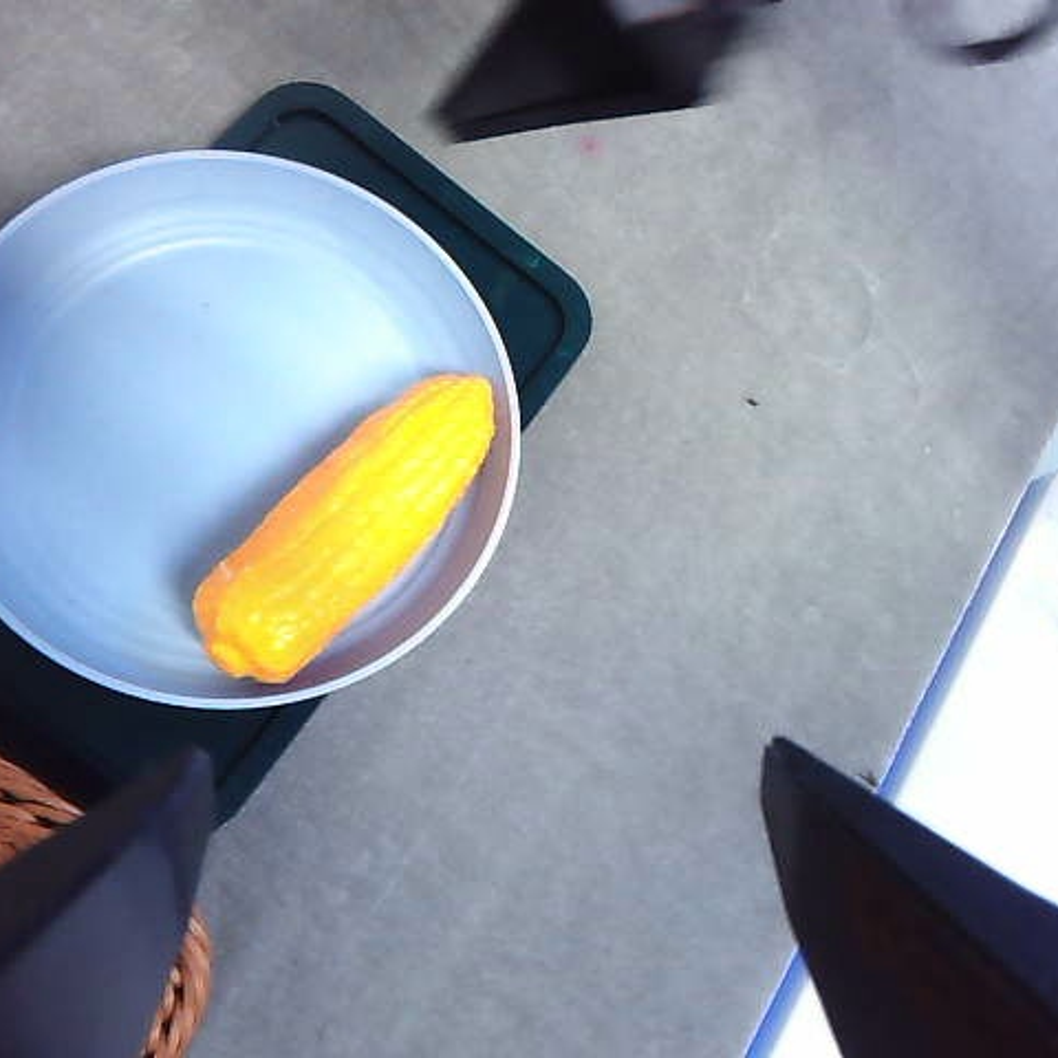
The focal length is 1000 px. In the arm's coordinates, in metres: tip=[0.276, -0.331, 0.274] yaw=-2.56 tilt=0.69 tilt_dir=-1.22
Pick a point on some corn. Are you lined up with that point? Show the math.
Corn: at (364, 512)
Spot straight below the gripper: (363, 826)
Offset right in the picture ≈ -0.006 m
Offset up in the picture ≈ 0.100 m
Picture right, in the arm's axes = (cos(yaw), sin(yaw)) = (cos(-2.56), sin(-2.56)) = (-0.836, -0.549)
Picture up, in the arm's axes = (-sin(yaw), cos(yaw)) = (0.549, -0.836)
Move = offset right × picture right + offset up × picture up = -0.006 × (-0.836, -0.549) + 0.100 × (0.549, -0.836) = (0.060, -0.080) m
Goal = tip + move = (0.276, -0.331) + (0.060, -0.080) = (0.336, -0.411) m
Distance to move = √(0.060² + (-0.080)²) = 0.100 m
Lined up (within 0.02 m)? 0.100 ≥ 0.02, so no
